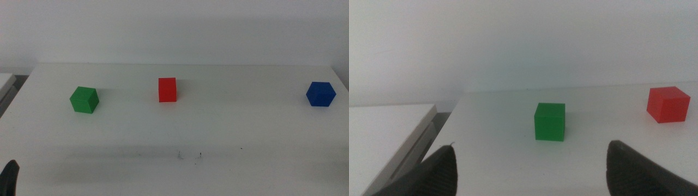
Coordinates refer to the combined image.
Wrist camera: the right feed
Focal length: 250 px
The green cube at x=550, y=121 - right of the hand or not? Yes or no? Yes.
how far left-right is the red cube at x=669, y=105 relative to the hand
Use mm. 265 right
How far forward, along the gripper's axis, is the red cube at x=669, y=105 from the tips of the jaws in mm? 321
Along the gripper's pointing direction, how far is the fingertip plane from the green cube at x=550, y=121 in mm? 286
